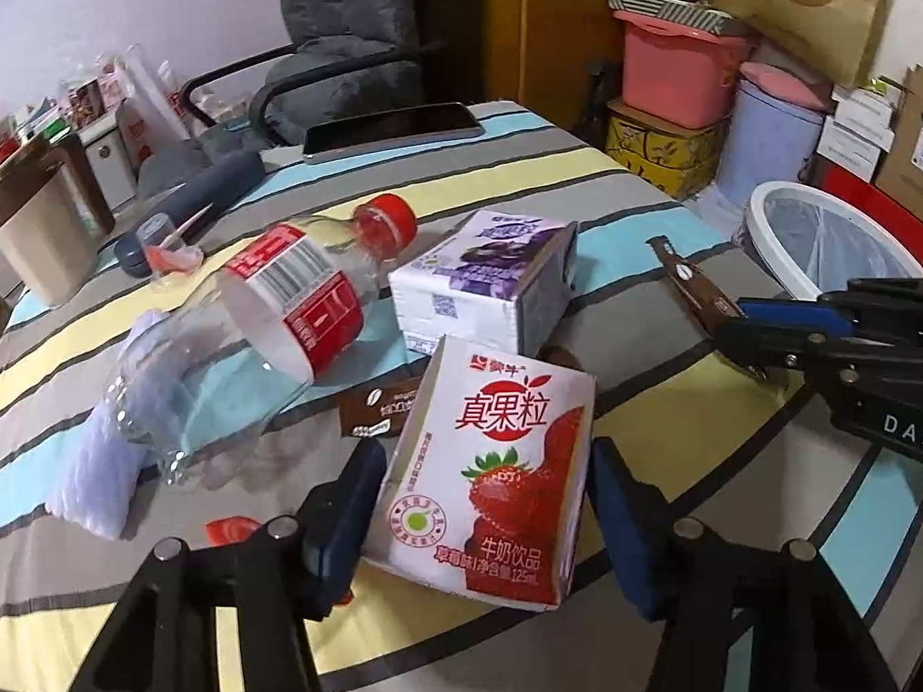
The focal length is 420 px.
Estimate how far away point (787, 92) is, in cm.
49.5
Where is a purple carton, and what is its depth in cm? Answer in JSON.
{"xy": [489, 286], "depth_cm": 13.2}
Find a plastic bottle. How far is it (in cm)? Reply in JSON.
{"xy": [266, 332], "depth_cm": 12.3}
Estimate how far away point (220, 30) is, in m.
0.686
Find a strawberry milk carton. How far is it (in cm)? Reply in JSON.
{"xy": [489, 474], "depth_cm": 10.2}
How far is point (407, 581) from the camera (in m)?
0.113
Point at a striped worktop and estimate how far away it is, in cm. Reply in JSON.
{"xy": [631, 190], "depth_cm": 26.8}
